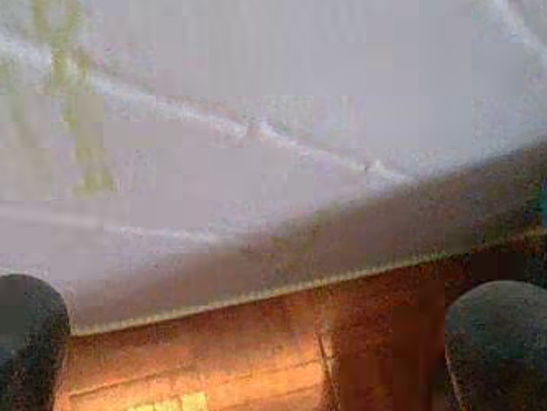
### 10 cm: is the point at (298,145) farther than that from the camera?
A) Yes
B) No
A

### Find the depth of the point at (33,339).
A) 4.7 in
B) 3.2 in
B

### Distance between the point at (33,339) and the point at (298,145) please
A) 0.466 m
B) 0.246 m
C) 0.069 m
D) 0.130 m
B

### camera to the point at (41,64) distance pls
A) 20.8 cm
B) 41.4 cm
A

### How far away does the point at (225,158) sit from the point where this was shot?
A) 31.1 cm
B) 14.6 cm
A

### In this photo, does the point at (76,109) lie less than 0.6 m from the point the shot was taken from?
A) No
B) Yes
B

